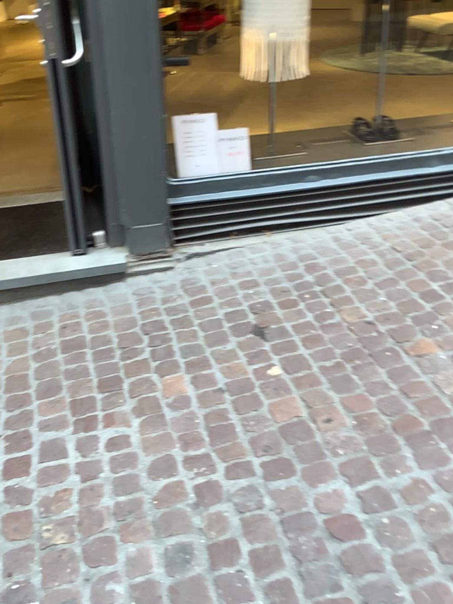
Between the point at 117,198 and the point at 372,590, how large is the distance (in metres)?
1.99

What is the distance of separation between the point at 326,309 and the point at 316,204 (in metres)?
0.86

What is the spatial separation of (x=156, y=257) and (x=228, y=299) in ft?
1.67

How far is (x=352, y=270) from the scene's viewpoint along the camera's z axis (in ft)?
10.1

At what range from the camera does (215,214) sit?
3.40 metres

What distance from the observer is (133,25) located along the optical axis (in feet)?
9.07

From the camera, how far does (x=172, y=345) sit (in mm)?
2721

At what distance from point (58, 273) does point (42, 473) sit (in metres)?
1.19

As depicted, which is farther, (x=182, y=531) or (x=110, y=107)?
(x=110, y=107)

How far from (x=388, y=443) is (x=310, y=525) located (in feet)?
1.29

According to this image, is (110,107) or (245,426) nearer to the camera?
(245,426)

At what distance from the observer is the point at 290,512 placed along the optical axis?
1.98m

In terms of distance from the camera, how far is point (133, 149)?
3.02 m

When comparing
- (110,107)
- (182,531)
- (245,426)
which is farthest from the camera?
(110,107)

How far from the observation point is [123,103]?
2.91 m

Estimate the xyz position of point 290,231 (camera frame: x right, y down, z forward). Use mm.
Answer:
(323, -357, 3474)

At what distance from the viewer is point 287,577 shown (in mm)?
1803

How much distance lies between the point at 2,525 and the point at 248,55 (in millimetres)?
2408

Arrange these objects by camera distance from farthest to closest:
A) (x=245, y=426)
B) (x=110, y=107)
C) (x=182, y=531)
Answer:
1. (x=110, y=107)
2. (x=245, y=426)
3. (x=182, y=531)

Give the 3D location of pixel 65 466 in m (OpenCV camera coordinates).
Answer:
(-0.51, 0.51, 2.20)

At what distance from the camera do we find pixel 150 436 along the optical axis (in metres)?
2.29

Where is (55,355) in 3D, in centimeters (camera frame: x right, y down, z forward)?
(-67, 21, 273)
